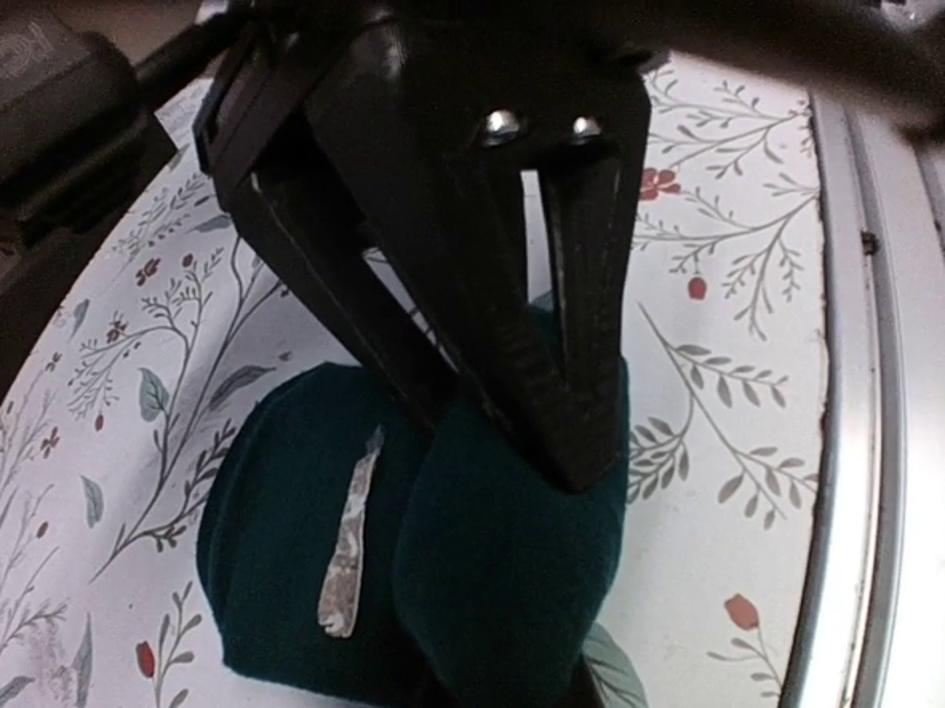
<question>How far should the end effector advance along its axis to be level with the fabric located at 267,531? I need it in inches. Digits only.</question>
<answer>1.0</answer>
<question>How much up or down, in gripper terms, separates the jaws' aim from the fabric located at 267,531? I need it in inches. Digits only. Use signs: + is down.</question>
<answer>-0.2</answer>
